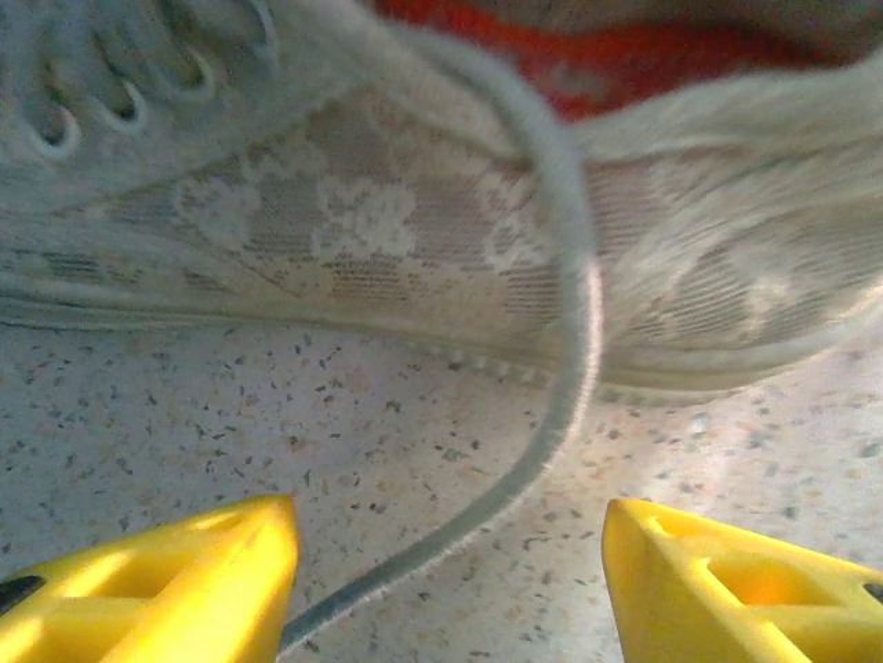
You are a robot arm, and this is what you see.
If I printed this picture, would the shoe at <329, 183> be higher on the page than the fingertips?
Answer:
Yes.
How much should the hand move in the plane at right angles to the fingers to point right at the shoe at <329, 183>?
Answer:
You'd go 0.7 inches to the left and 2.2 inches up.
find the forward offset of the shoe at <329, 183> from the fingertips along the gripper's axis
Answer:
It's 0.5 inches.
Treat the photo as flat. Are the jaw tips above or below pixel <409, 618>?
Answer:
The jaw tips appear above pixel <409, 618> in the photo.
